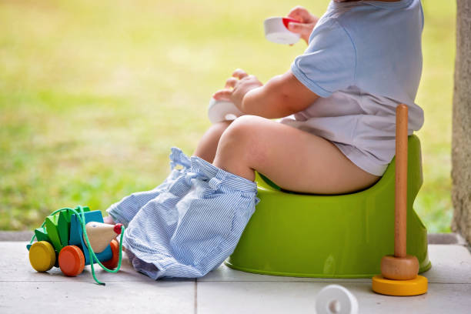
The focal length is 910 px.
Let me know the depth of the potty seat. Approx. 5.0 feet
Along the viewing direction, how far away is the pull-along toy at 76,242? Approx. 5.0 feet
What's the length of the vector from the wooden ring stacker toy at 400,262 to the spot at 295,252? Approx. 0.6 feet
